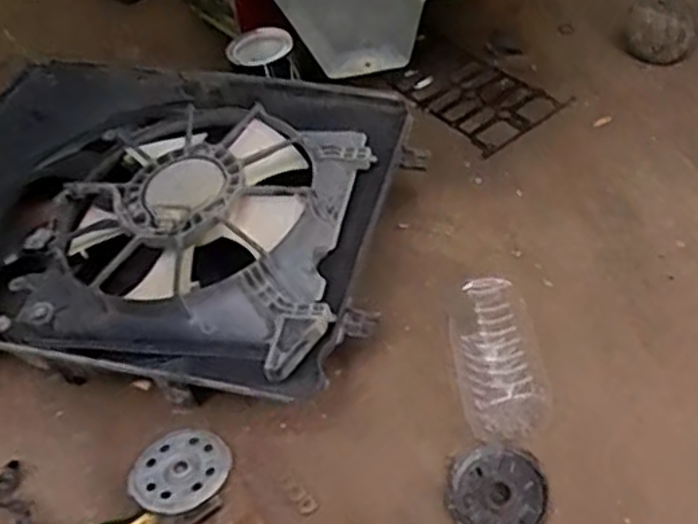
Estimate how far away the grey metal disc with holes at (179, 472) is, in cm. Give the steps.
Endpoints: (129, 472), (230, 472)
Physical size ≈ 11.4 cm
Size in pixels = 230 − 129 = 101 px
Focal length ≈ 750 px
Depth = focal length × physical size / size in pixels = 750 × 11.4 / 101 = 84.7 cm
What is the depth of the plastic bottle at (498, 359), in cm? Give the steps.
Endpoints: (475, 277), (516, 442)
Physical size ≈ 19.8 cm
Size in pixels = √((516 − 475)² + (442 − 277)²) = 170 px
Depth = focal length × physical size / size in pixels = 750 × 19.8 / 170 = 87.4 cm
